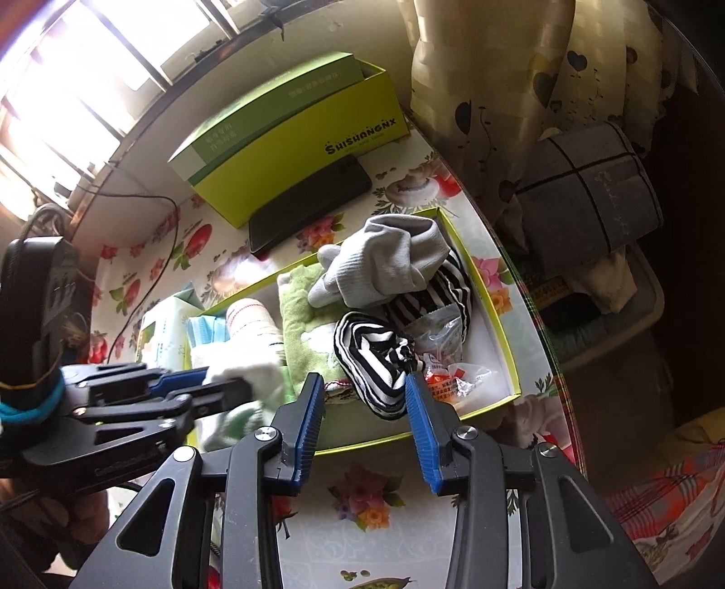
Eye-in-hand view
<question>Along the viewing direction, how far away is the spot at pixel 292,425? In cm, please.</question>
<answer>8.7 centimetres</answer>
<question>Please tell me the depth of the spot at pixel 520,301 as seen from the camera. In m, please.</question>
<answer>0.179 metres</answer>
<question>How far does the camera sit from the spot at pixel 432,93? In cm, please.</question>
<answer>24.8 centimetres</answer>
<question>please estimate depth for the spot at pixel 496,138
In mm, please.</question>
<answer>289 millimetres</answer>
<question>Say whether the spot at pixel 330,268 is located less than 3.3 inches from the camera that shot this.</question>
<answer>no</answer>
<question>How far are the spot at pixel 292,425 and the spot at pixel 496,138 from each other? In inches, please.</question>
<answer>15.4 inches</answer>
